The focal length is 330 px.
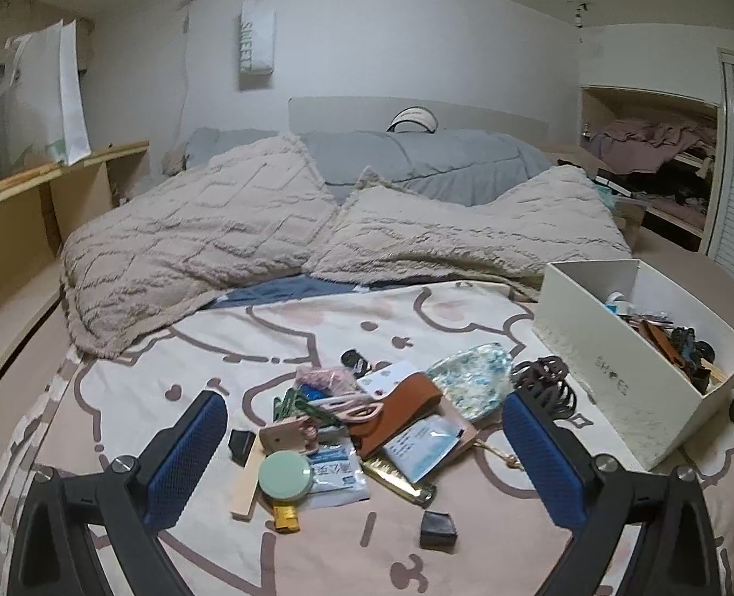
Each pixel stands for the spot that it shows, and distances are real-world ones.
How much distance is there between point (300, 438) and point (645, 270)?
63.6 centimetres

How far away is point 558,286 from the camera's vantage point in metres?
0.411

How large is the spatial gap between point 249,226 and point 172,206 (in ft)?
0.585

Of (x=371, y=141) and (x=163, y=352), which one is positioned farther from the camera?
(x=371, y=141)

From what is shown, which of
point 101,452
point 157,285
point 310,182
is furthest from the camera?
point 310,182

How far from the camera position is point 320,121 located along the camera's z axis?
1082 mm

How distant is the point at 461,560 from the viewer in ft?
0.642

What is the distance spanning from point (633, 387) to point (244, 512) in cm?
41.6

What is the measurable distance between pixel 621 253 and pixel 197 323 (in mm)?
793

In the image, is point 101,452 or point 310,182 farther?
point 310,182

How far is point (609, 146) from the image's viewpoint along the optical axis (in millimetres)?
1109

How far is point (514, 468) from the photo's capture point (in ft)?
0.889

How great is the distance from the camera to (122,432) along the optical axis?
0.272 metres

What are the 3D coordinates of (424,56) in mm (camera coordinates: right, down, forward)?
(228, -940, 1022)

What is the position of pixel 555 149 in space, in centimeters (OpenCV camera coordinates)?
(81.8, -64.4, 115.9)

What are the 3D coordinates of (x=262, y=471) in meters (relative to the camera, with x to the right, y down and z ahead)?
(-0.094, 0.157, 0.260)

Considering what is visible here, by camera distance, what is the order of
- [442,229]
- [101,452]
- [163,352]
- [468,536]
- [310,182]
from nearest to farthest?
1. [468,536]
2. [101,452]
3. [163,352]
4. [442,229]
5. [310,182]

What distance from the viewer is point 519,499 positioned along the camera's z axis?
24.0 cm

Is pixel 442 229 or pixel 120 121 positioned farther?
pixel 120 121

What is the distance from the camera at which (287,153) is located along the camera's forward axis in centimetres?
75.4

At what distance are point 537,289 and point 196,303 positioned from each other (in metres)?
0.603

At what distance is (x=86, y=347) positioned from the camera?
34.4 centimetres

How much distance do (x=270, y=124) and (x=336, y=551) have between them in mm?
1233
